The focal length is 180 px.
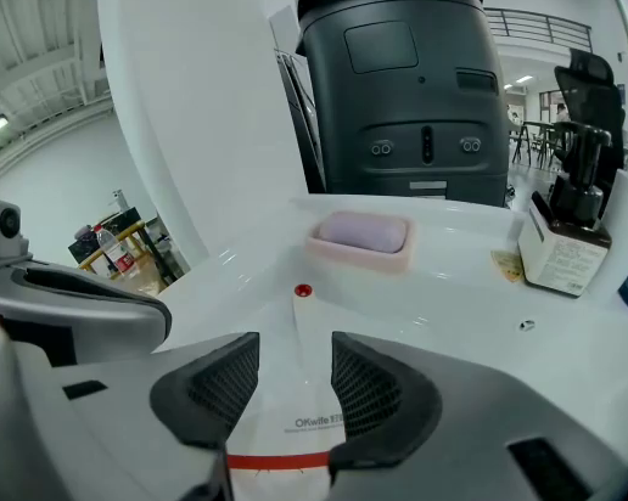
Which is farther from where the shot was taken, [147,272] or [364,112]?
[147,272]

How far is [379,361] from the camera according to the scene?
69mm

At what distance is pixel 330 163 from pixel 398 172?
190mm

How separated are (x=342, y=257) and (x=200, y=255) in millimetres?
213

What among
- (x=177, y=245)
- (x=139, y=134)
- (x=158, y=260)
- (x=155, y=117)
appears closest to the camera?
(x=155, y=117)

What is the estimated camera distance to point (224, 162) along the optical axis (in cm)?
21.1

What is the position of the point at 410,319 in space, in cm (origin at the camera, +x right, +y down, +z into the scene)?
(9.3, 6.5, 16.3)

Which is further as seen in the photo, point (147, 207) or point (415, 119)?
point (147, 207)

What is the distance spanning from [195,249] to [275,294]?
0.15m

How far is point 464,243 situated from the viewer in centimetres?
17.6

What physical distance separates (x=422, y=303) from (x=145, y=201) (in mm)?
4137

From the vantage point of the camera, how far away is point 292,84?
2.094 feet

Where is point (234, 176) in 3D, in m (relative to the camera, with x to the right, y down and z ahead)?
(-0.109, -0.102, 0.229)

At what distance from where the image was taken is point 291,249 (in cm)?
23.7

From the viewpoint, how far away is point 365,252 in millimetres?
186

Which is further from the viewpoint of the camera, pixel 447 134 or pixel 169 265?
pixel 169 265

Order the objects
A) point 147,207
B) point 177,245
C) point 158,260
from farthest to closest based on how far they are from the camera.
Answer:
point 147,207
point 158,260
point 177,245

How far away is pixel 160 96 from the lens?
121 mm

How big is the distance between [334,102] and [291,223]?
0.37m

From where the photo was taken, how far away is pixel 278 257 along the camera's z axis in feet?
0.75

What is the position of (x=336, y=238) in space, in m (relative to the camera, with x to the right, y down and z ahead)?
(0.025, -0.013, 0.204)

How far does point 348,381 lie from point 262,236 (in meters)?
0.22

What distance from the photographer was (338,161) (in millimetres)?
484
